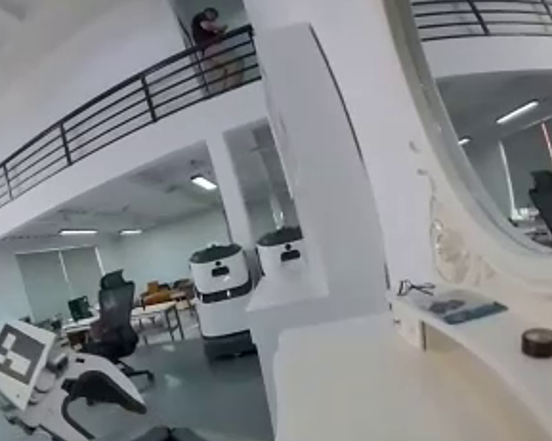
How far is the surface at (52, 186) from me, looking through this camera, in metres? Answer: Approx. 3.55 m.
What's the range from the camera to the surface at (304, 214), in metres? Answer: Approx. 1.96 m.
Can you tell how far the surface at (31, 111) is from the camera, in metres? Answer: Approx. 3.69 m.
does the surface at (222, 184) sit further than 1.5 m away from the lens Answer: Yes.
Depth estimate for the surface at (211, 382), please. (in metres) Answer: Approx. 2.11 m.
